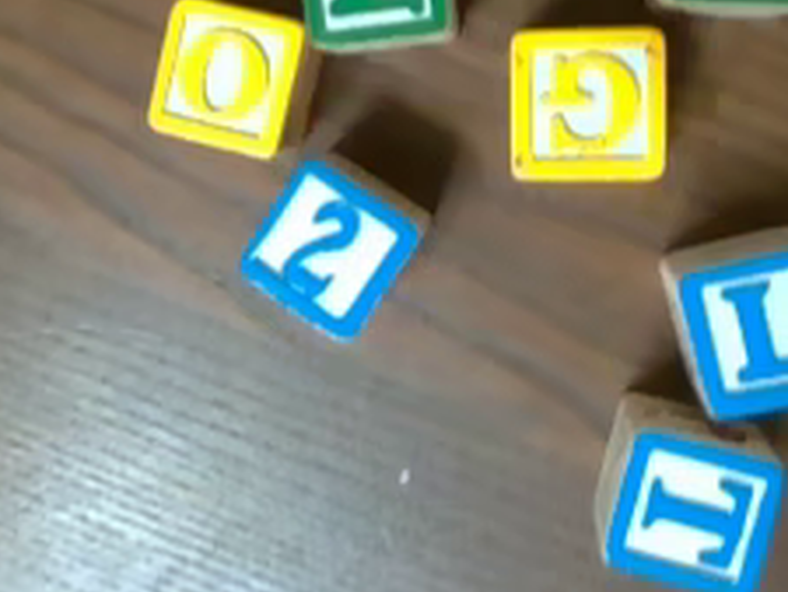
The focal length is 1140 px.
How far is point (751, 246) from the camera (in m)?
0.24
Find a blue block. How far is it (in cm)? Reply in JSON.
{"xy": [334, 243], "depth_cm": 24.1}
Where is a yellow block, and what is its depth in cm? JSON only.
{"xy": [586, 71], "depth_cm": 22.6}
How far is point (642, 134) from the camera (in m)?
0.23
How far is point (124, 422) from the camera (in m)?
0.29
